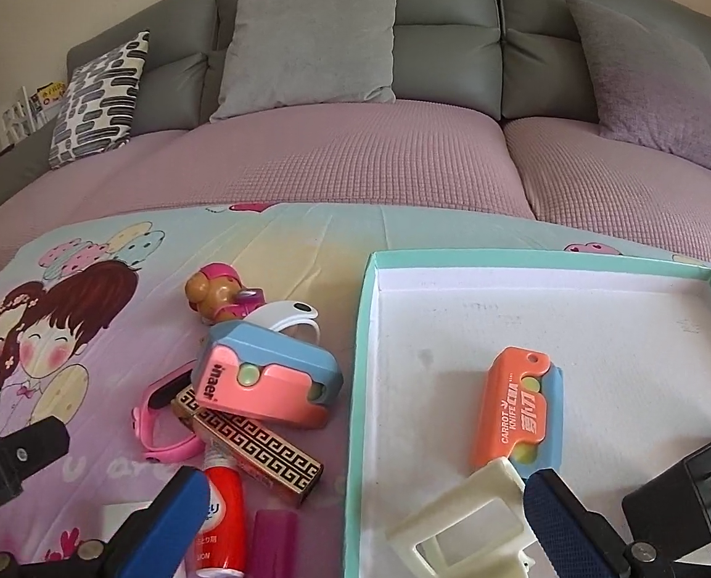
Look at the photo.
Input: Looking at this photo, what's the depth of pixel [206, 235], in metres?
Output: 0.340 metres
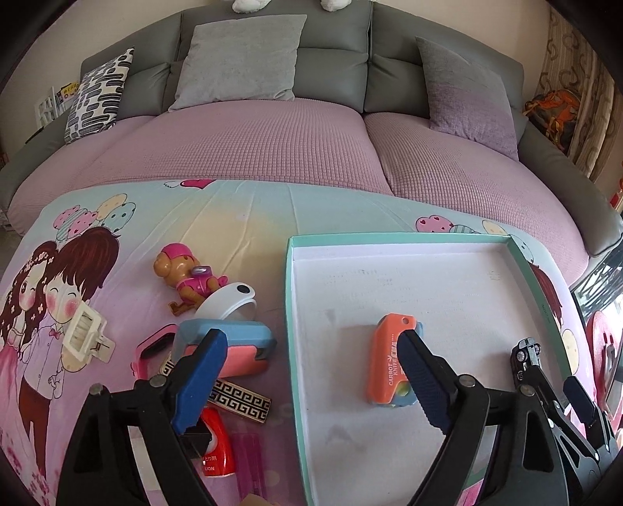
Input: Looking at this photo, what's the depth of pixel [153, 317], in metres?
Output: 0.177 metres
